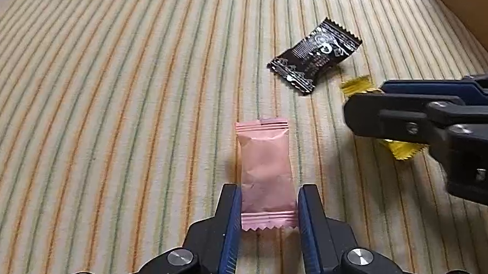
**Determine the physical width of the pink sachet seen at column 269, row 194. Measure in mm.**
19 millimetres.

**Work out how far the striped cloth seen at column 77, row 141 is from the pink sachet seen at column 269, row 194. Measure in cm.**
8.9 centimetres.

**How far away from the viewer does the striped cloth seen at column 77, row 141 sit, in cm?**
13.2 centimetres.

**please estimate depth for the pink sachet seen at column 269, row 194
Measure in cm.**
12.3 centimetres.

